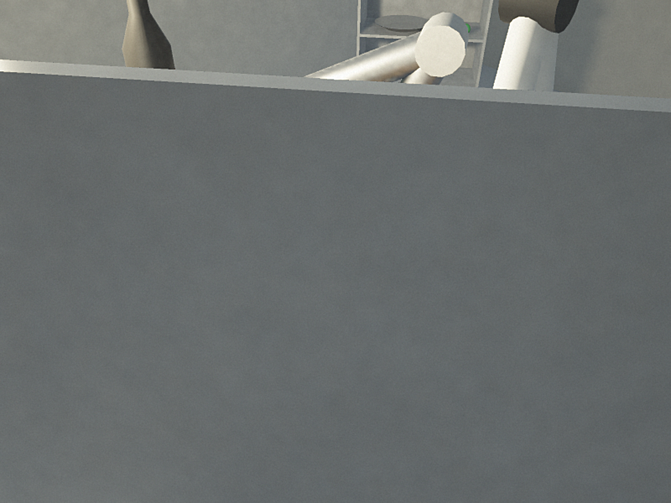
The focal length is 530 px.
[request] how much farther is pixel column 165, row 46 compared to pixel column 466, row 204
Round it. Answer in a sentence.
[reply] With pixel column 466, row 204 set to zero depth, pixel column 165, row 46 sits at 20 in.
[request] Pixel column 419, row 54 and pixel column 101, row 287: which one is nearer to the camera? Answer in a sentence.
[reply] Between pixel column 419, row 54 and pixel column 101, row 287, the one that comes first in depth is pixel column 101, row 287.
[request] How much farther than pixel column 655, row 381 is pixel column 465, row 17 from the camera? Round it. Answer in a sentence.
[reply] Compared with pixel column 655, row 381, pixel column 465, row 17 is farther from the lens by 77 in.
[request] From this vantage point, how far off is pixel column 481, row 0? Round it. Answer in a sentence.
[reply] In this image, the depth of pixel column 481, row 0 is roughly 90 in.
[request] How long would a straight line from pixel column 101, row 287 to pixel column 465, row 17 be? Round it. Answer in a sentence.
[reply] Pixel column 101, row 287 and pixel column 465, row 17 sit about 92 in from each other.
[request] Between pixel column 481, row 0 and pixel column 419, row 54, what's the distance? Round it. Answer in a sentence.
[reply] The straight-line distance between pixel column 481, row 0 and pixel column 419, row 54 is 60 in.
